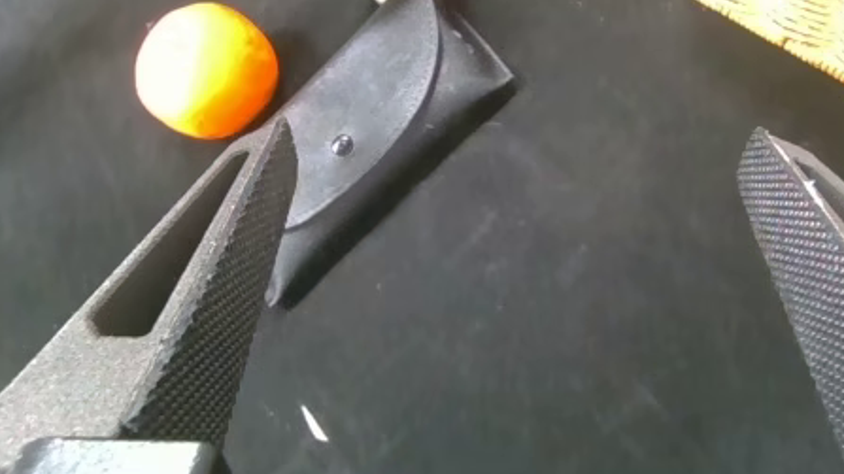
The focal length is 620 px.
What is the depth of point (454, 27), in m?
0.297
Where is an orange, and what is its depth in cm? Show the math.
Position in the image: (204, 59)
Edges: (157, 24), (252, 119)
Span in pixels = √((252 - 157)² + (119 - 24)²) = 134 px
Actual span ≈ 7.4 cm
Distance = focal length × actual span / span in pixels = 620 × 7.4 / 134 = 34.2 cm
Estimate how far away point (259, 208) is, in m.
0.115
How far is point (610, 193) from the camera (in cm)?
25.8
